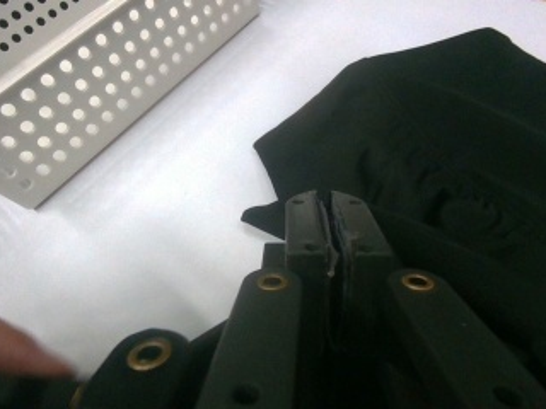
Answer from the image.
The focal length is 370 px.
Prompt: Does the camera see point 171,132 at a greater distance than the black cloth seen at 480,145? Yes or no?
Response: Yes.

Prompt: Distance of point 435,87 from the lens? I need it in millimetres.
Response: Point 435,87 sits about 248 mm away.

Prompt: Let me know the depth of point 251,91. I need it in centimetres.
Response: Approximately 29.9 cm.

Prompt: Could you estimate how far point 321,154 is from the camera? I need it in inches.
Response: Estimated at 9.6 in.

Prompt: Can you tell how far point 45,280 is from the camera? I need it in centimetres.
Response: The camera is 24.9 cm from point 45,280.

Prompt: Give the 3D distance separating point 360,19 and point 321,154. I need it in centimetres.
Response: Approximately 15.4 cm.

